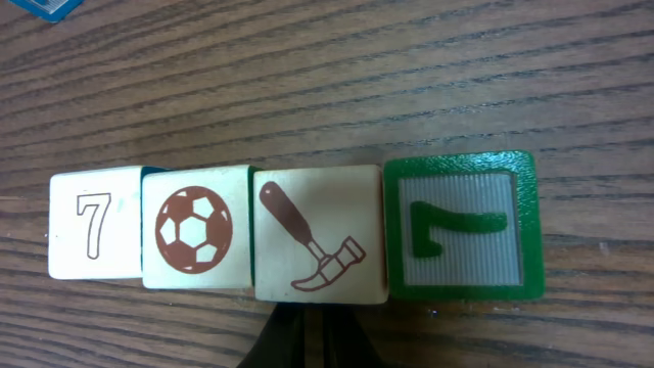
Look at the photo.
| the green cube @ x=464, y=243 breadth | 0.030 m |
